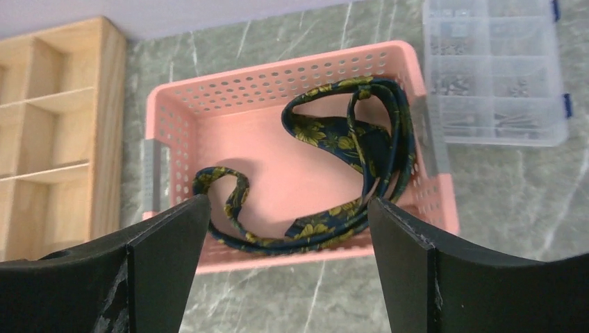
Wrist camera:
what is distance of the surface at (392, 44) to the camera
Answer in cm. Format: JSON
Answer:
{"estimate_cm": 30.9}
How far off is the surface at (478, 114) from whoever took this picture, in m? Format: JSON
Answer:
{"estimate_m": 0.326}
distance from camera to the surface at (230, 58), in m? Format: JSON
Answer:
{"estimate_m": 0.435}
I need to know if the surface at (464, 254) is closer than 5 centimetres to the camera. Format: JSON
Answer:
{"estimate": false}
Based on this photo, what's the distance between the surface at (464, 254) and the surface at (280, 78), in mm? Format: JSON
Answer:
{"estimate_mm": 304}
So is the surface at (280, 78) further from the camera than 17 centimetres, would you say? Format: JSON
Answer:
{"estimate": true}
